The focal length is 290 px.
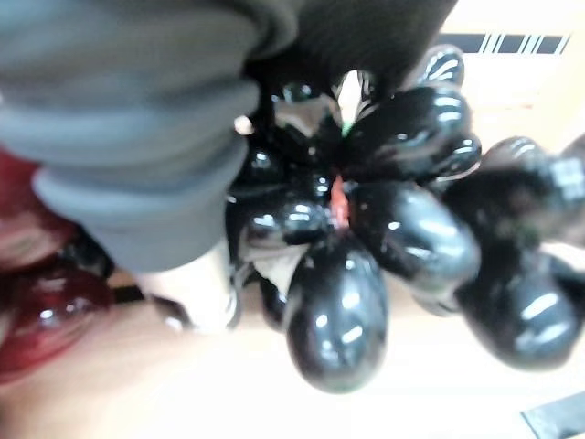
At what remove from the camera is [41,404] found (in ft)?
0.398

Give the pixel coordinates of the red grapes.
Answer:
(366, 248)

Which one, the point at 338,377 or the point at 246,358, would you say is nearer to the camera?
the point at 338,377

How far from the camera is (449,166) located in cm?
7.6

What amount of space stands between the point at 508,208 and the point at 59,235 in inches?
4.64

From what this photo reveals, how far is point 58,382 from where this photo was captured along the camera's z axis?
12.6 centimetres

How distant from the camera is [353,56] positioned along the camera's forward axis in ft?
0.219

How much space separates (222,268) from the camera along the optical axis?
76mm

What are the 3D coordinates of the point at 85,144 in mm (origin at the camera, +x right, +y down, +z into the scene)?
(-28, -13, 43)

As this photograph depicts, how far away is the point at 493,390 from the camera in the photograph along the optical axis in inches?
4.82

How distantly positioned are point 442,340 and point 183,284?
4.78 inches

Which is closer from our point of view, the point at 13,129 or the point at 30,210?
the point at 13,129

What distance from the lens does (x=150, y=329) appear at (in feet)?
0.450

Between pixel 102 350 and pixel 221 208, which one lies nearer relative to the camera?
pixel 221 208

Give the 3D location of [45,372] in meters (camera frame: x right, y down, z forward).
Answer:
(-0.102, 0.061, 0.127)

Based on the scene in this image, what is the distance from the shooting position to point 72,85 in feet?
0.126

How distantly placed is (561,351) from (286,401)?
0.095 m
